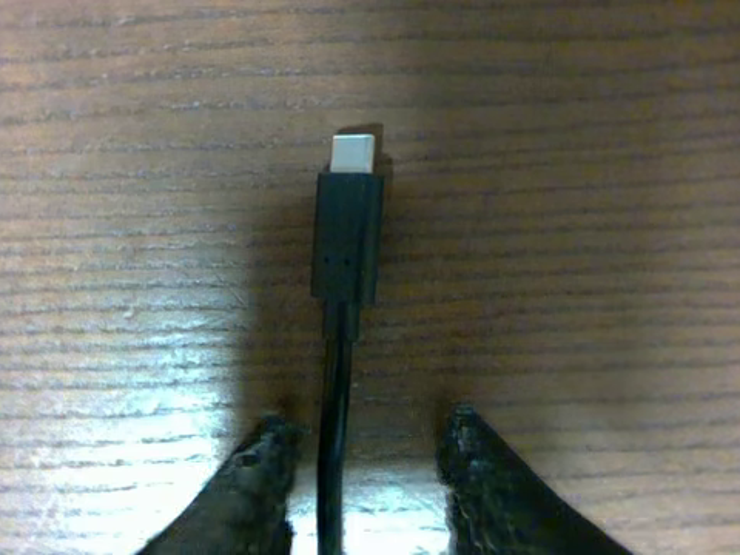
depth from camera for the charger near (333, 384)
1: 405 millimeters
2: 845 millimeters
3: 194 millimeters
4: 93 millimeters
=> 4
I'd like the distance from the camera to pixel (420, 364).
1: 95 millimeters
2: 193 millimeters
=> 1
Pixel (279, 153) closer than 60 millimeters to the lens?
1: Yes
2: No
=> 2
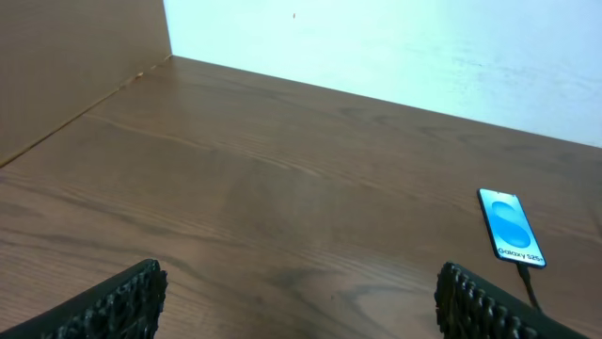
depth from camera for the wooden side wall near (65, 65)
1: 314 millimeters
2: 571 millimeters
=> 2
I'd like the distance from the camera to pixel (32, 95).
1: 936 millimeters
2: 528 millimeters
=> 2
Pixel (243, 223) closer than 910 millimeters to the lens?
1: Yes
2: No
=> 1
